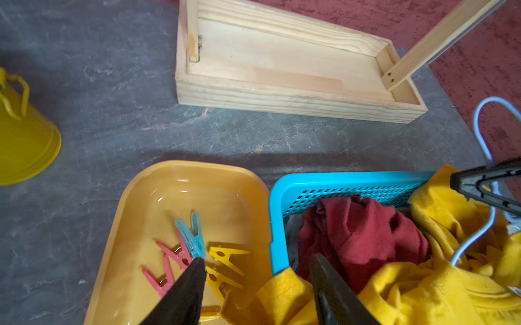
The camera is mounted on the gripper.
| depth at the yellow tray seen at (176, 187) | 24.3 cm |
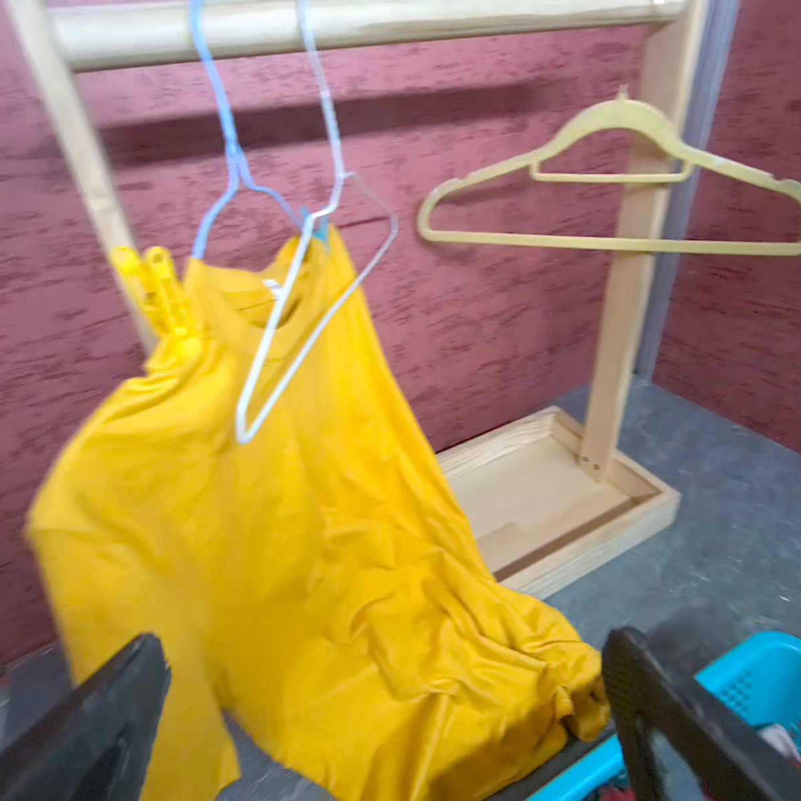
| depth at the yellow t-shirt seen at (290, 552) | 39.1 cm |
